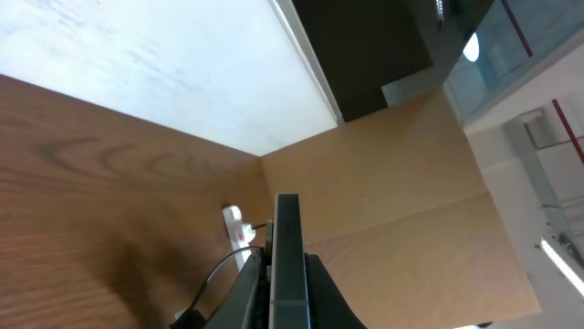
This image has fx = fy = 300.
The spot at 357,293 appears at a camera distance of 110 centimetres.
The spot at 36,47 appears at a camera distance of 37 centimetres.
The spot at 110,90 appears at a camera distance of 50 centimetres.
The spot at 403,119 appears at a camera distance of 110 centimetres.
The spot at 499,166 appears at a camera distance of 318 centimetres.
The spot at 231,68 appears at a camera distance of 54 centimetres.
